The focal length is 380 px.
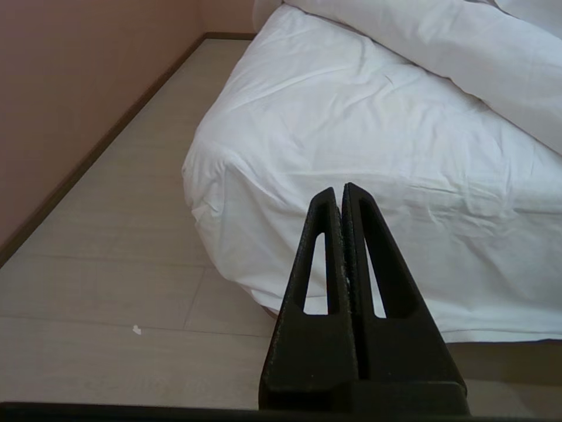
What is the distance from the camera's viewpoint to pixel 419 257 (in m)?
0.497

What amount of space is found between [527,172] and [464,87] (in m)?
0.165

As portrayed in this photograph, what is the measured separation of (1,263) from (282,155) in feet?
3.257

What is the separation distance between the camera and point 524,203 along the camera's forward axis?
42.5cm

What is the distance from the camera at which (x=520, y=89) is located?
45.0 cm

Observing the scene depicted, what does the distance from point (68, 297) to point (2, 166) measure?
0.410 metres

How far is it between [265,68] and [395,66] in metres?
0.214

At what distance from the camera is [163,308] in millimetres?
952

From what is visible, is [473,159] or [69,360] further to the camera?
[69,360]

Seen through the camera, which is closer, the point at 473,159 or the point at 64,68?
the point at 473,159

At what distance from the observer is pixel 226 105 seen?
0.556 meters

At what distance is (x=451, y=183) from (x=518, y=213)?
0.292 feet

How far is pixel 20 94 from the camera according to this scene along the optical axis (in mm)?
1124

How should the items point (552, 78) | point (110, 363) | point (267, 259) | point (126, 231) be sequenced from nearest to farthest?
point (552, 78) < point (267, 259) < point (110, 363) < point (126, 231)

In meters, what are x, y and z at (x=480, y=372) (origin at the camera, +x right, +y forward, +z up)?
(0.426, 0.773, -0.344)

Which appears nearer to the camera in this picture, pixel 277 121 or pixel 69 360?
pixel 277 121

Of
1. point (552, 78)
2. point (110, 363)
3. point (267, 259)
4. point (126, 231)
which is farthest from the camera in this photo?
point (126, 231)

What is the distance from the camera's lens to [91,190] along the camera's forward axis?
1315 mm

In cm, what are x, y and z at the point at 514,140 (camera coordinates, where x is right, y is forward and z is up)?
(28.8, 45.0, 8.7)

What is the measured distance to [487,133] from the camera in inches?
18.16

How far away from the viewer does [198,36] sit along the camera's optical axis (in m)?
2.405

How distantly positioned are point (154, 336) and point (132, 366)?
78 millimetres

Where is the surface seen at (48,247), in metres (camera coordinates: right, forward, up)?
(-0.666, 1.129, -0.104)
